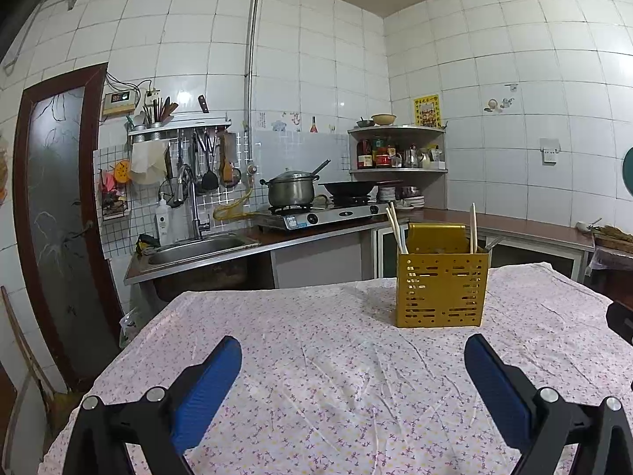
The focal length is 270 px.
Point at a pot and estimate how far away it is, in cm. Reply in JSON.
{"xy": [293, 187], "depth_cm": 130.9}
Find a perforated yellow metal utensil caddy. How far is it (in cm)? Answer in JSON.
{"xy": [442, 282], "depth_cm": 42.4}
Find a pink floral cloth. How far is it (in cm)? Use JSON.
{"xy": [352, 435], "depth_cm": 24.1}
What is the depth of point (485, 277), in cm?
41.4
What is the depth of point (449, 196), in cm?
200.9
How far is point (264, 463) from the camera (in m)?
0.20
